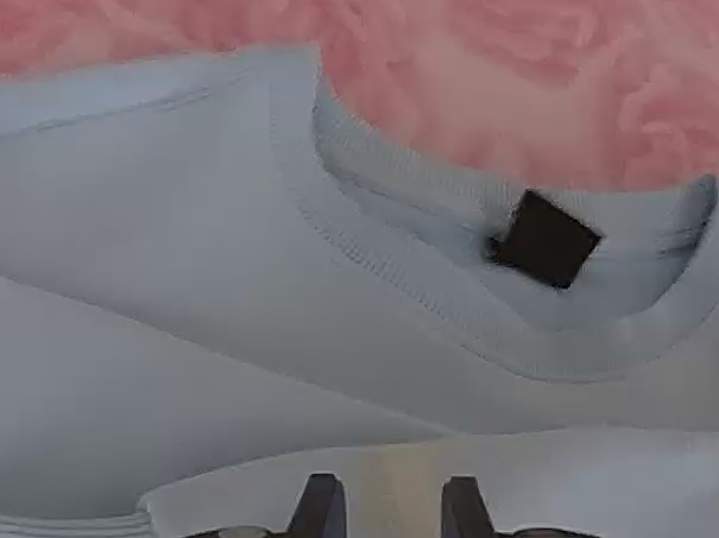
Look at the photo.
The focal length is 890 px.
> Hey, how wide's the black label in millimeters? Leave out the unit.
28
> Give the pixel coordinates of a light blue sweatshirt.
(183, 356)
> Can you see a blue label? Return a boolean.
false
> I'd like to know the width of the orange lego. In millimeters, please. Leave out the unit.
can't see any orange lego
